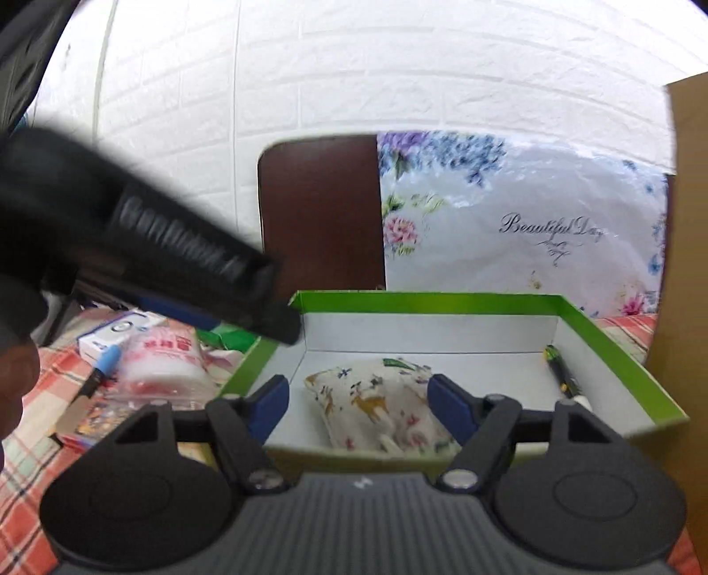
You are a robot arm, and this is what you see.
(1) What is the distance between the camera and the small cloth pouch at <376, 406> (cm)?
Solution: about 18.0 centimeters
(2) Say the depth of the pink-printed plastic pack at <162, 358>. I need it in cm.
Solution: about 25.0 centimeters
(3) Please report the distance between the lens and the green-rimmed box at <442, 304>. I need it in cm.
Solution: about 30.7 centimeters
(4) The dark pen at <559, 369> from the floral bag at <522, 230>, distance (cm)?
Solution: about 20.0 centimeters
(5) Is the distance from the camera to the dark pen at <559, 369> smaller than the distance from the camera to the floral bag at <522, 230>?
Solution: yes
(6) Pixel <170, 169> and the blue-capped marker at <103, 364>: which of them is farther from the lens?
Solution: pixel <170, 169>
